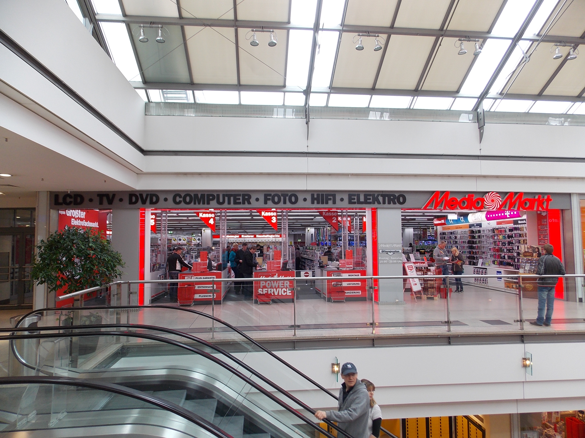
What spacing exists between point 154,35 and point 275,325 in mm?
7372

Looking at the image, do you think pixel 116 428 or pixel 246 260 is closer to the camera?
pixel 116 428

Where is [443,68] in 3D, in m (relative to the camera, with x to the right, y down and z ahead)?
(4.14, -4.14, 9.59)

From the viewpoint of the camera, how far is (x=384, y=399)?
6473 millimetres

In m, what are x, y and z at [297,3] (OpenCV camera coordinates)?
(0.12, -5.02, 8.11)

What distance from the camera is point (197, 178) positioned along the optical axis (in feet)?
31.5

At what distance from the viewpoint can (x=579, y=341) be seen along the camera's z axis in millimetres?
6684

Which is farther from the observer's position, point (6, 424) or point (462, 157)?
point (462, 157)

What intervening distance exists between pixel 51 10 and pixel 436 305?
309 inches

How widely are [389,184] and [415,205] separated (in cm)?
100

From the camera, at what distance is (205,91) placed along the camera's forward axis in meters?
9.79

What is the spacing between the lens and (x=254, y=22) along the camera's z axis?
830 centimetres

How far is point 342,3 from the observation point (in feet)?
26.8

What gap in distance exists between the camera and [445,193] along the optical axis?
10117 millimetres

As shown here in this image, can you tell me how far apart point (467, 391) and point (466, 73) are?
810 cm

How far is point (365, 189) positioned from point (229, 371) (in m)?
7.22

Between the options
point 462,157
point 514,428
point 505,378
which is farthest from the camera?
point 462,157

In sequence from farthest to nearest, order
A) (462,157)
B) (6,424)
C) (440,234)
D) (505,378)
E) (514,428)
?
(440,234) > (462,157) > (514,428) > (505,378) > (6,424)

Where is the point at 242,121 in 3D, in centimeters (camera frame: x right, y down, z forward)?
(-138, -268, 955)

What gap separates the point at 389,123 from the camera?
9.86m

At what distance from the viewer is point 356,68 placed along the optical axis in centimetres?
944

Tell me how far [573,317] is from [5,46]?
9.91 metres

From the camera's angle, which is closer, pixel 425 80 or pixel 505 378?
pixel 505 378
